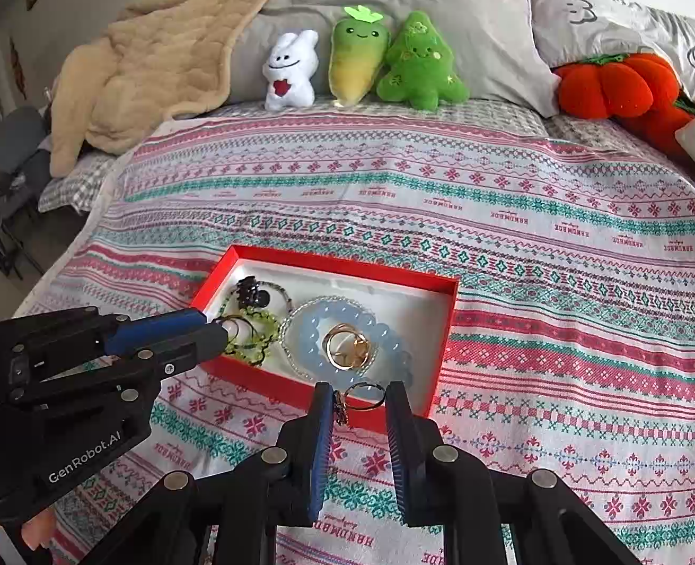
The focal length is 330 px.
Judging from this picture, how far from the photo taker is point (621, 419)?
15.3 cm

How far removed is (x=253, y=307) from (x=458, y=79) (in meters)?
0.543

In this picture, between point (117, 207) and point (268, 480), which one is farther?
point (117, 207)

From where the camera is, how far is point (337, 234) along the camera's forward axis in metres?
0.300

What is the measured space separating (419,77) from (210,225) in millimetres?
429

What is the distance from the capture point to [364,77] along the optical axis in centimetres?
53.5

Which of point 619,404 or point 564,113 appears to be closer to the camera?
point 619,404

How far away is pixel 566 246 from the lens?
272 millimetres

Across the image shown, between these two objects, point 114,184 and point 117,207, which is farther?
point 114,184

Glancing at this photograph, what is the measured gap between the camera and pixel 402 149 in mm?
370

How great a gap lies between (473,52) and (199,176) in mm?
553

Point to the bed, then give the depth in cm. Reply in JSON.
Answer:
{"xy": [583, 281], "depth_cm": 24.3}

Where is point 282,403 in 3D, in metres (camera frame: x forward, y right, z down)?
(0.219, -0.047, 0.085)

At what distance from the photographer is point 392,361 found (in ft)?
0.604

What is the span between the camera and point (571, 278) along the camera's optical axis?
248 millimetres

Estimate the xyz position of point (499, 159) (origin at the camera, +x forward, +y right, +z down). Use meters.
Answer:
(0.339, 0.177, -0.150)

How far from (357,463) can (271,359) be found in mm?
84

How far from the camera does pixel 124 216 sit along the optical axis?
438 millimetres

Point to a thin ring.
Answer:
(364,396)
